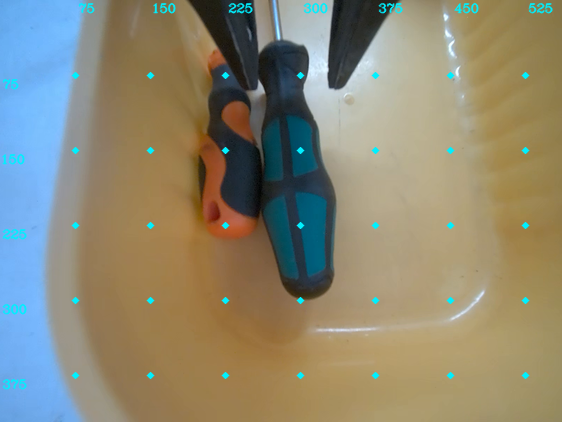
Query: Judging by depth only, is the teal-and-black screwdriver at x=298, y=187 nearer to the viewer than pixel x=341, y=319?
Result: yep
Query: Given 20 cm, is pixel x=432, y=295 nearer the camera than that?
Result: yep
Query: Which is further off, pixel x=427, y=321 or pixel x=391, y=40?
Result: It's pixel x=391, y=40.
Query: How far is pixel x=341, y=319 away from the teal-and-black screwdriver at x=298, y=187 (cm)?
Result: Looks like 6 cm.
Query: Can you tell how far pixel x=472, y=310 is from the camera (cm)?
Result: About 10 cm.
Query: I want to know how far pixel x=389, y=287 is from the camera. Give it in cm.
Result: Roughly 11 cm.
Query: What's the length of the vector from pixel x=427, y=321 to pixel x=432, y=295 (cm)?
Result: That's roughly 1 cm.
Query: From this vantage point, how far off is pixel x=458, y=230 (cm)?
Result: 11 cm or so.
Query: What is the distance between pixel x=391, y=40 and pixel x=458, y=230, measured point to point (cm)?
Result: Approximately 11 cm.
